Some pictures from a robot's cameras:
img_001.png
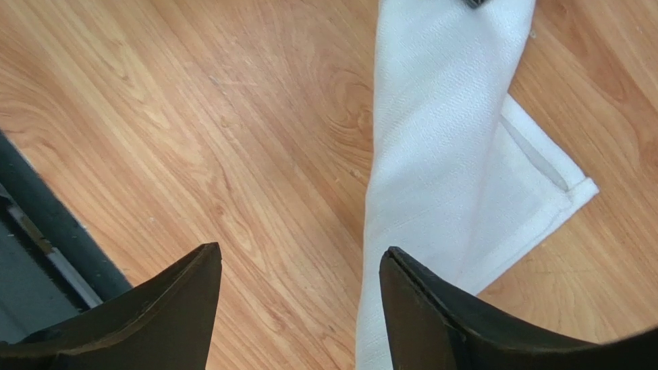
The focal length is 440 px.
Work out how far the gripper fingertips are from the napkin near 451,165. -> 3.7 inches
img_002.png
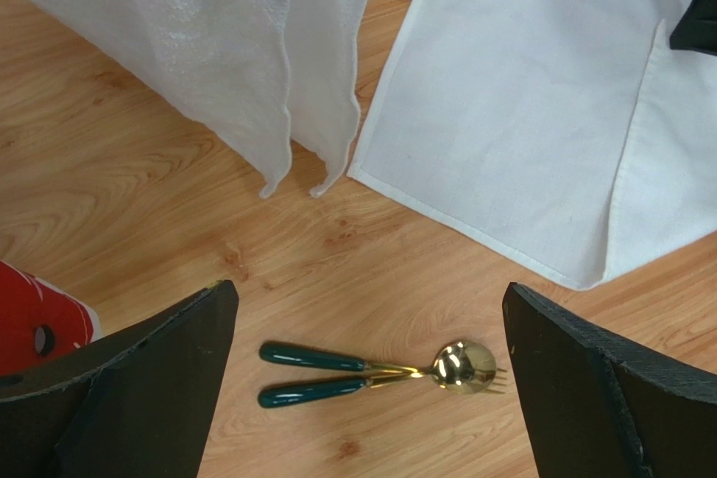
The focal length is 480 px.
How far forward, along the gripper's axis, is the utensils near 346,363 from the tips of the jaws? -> 3.1 inches
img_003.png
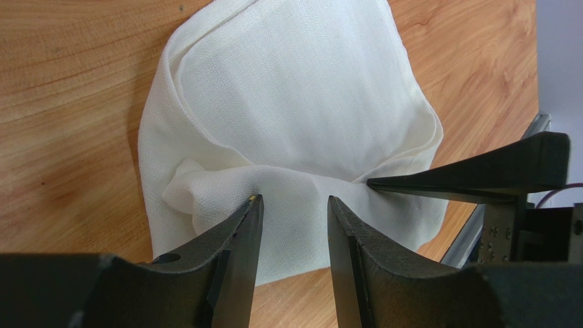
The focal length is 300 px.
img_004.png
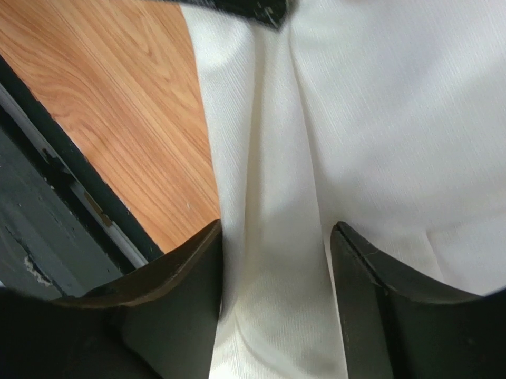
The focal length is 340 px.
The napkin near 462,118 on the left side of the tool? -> no
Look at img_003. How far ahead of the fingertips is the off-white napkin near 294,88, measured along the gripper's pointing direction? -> 2.8 inches
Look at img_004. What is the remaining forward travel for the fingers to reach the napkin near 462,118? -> 0.6 inches
